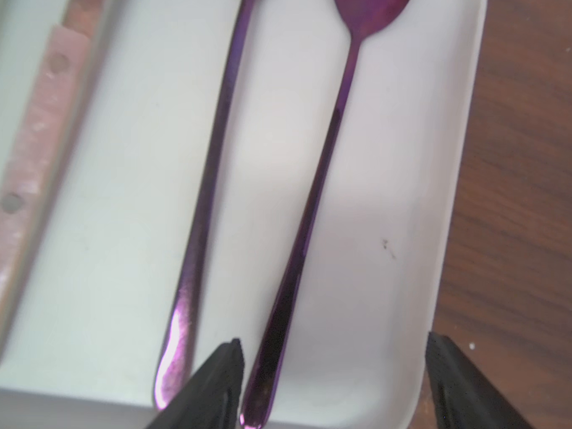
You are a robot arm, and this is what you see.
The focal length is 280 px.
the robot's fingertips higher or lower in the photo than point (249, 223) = lower
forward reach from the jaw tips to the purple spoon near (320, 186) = 44 millimeters
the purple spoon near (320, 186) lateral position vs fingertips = 3 millimeters left
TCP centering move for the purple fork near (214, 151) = 45 millimeters left / 52 millimeters up
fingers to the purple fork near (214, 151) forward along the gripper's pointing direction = 45 millimeters
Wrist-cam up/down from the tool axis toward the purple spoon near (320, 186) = up
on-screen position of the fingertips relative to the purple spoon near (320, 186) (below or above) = below
